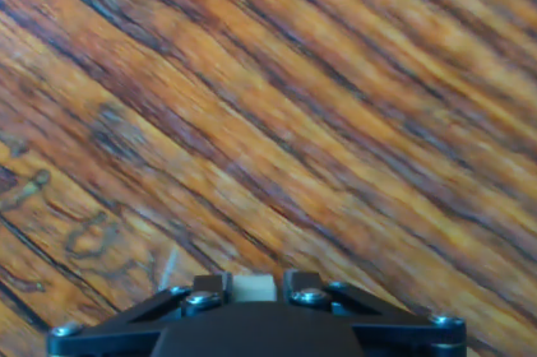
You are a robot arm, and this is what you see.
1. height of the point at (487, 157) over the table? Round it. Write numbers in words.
zero inches
